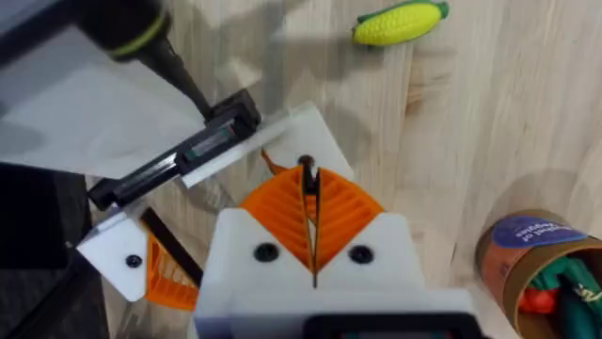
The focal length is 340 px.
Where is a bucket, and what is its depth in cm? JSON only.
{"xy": [530, 238], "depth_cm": 37.7}
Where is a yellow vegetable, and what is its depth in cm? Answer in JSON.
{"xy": [398, 24], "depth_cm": 32.7}
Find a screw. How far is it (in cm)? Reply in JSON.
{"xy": [266, 250], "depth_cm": 13.7}
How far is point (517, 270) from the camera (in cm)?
36.3
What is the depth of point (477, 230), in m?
0.439
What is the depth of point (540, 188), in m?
0.428
